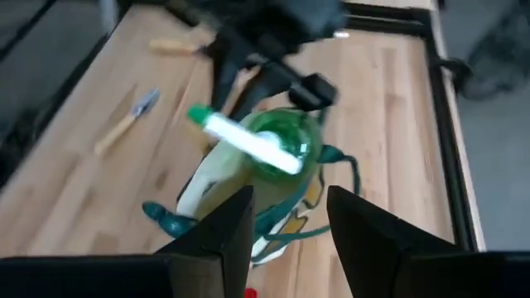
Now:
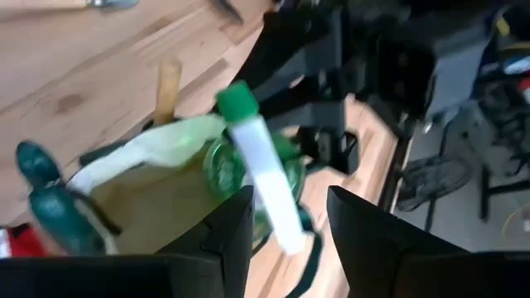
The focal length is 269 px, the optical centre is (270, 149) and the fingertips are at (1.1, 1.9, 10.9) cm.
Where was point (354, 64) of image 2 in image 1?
[263, 41]
